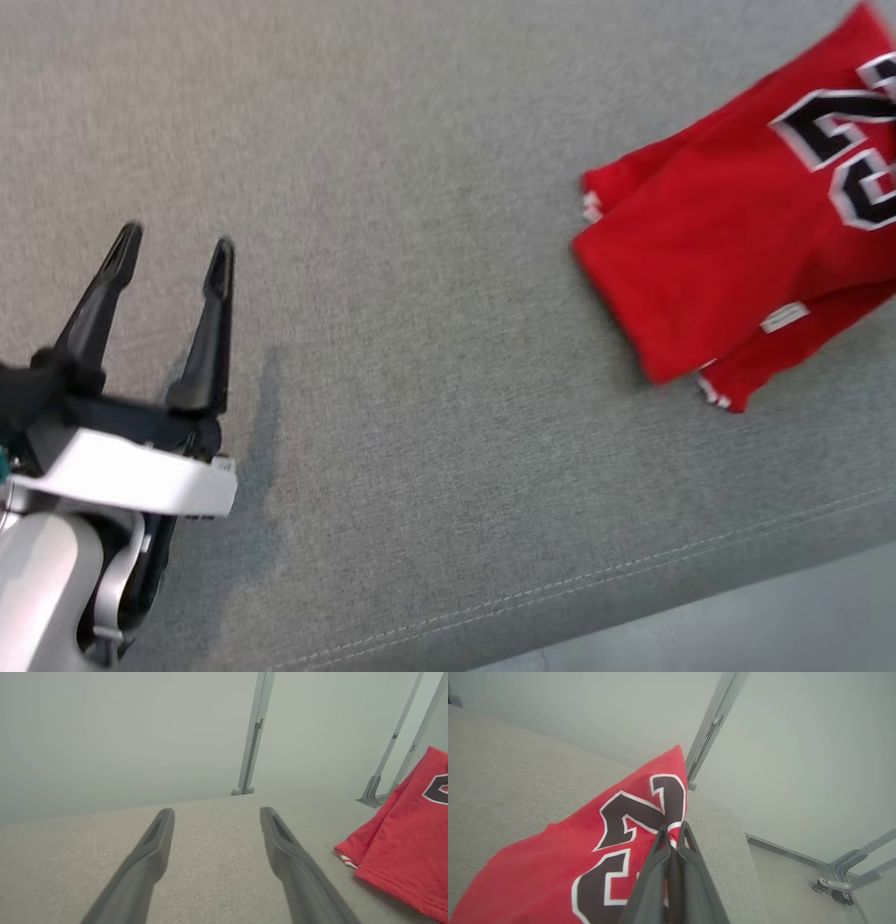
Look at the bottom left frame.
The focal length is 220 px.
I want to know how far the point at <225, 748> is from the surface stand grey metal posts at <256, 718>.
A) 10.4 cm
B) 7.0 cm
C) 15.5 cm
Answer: C) 15.5 cm
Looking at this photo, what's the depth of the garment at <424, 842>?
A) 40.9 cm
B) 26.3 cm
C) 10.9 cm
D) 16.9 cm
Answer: B) 26.3 cm
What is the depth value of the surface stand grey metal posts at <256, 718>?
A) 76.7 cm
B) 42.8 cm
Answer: A) 76.7 cm
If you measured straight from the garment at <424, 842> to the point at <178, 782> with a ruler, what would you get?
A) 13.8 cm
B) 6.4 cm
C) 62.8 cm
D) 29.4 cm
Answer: C) 62.8 cm
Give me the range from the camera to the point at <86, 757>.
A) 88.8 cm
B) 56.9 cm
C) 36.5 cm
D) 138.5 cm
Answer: B) 56.9 cm
